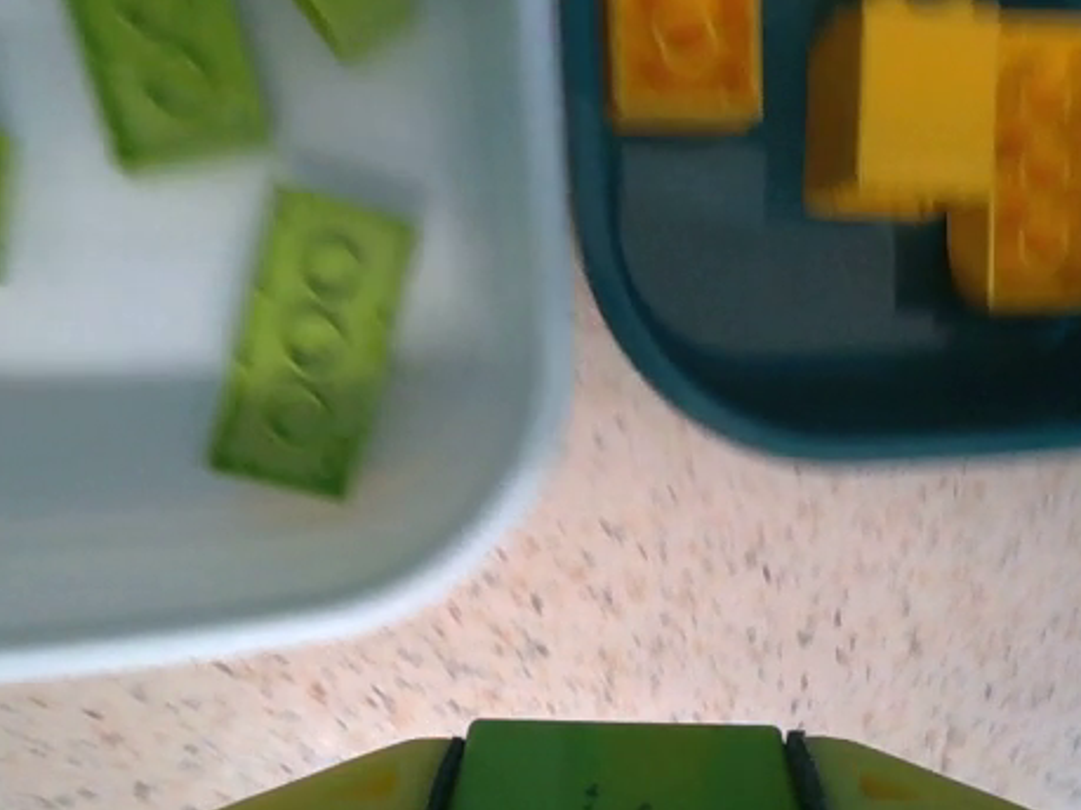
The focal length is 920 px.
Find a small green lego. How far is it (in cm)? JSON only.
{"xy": [307, 380], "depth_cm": 20.0}
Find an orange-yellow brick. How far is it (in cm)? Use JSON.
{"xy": [1028, 250], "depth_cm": 21.3}
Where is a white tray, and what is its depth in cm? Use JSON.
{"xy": [50, 533], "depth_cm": 20.6}
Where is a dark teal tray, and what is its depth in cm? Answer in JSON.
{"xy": [808, 337], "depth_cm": 22.9}
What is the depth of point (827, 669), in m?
0.243
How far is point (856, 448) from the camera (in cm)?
16.7
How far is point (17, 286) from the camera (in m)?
0.199
